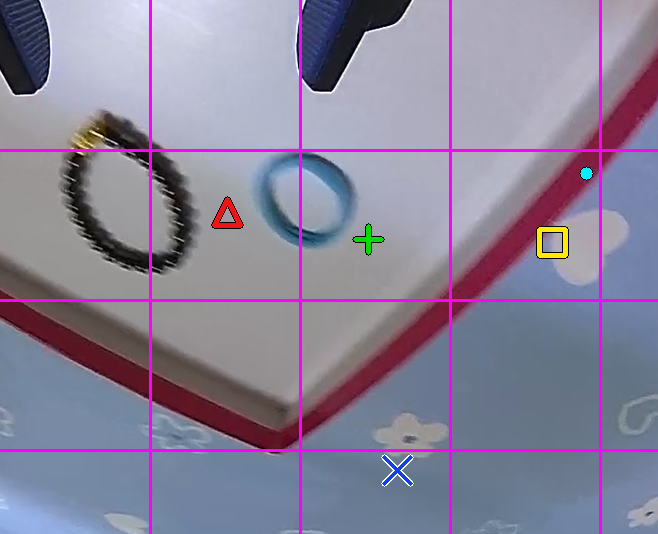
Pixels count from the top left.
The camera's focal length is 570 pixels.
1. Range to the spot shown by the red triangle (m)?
0.229 meters
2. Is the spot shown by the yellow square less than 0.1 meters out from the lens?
No
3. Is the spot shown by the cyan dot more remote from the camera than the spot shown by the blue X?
No
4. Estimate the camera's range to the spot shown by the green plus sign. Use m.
0.233 meters
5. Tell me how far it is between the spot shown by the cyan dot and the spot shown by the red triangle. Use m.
0.140 meters
